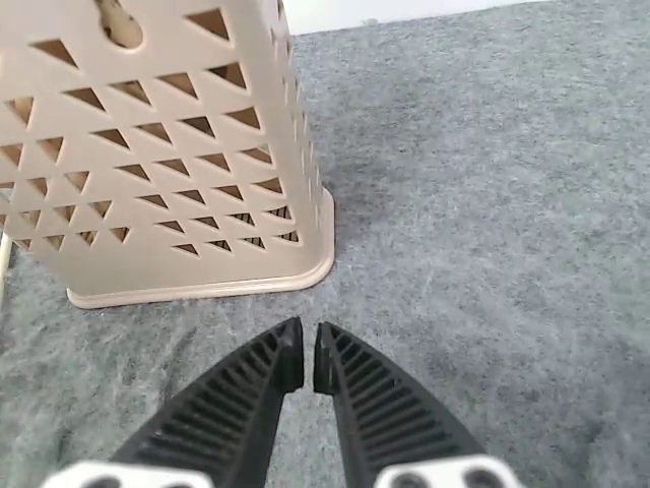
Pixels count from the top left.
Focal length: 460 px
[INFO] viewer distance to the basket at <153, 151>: 161 mm
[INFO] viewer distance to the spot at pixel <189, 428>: 85 mm
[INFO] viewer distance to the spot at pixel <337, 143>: 283 mm
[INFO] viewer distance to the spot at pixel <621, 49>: 297 mm
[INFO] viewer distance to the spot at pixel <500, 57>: 312 mm
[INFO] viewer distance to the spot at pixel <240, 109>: 148 mm
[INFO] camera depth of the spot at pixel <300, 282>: 219 mm
